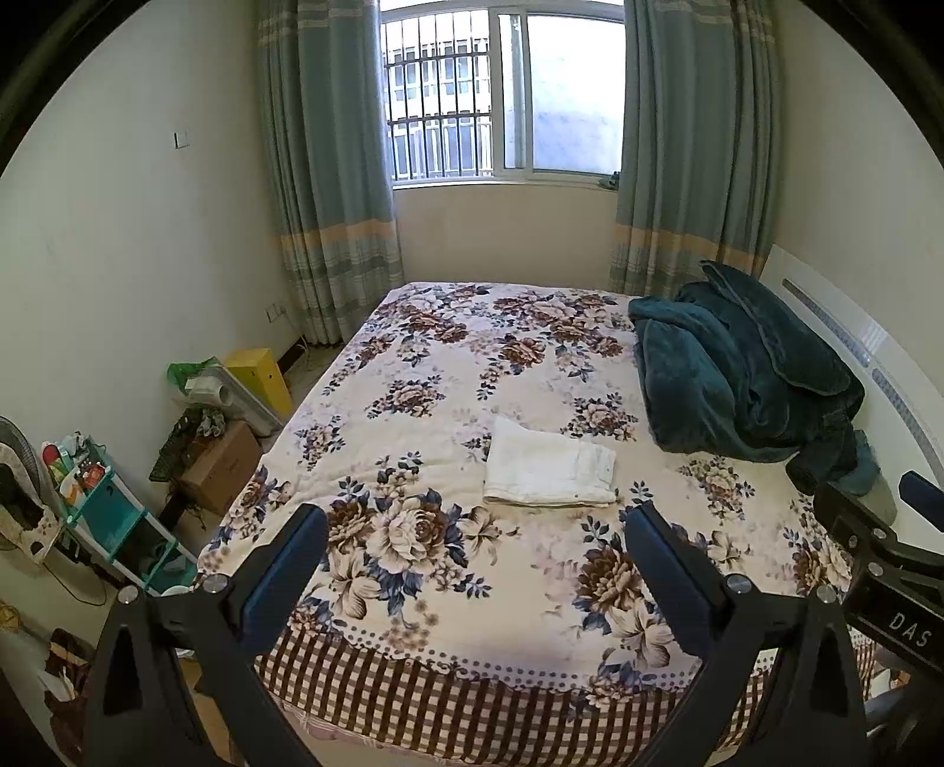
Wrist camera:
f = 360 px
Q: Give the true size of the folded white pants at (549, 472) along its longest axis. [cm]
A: 29.9 centimetres
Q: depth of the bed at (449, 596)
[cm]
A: 59.4 centimetres
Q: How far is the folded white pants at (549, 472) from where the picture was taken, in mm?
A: 789 millimetres
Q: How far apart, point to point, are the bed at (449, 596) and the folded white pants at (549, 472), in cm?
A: 35.5 centimetres
